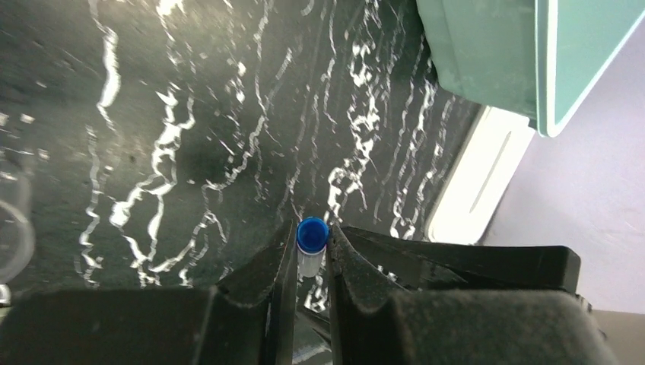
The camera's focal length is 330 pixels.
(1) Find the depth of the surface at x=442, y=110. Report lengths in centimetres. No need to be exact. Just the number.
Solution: 46
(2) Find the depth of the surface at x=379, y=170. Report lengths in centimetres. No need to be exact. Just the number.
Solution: 42
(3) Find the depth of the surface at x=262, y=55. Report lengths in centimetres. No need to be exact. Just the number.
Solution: 27
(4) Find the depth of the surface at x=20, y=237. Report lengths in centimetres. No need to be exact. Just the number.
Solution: 22
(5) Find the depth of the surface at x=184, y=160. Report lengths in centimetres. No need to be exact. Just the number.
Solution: 26
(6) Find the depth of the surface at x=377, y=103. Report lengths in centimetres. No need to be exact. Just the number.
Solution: 38
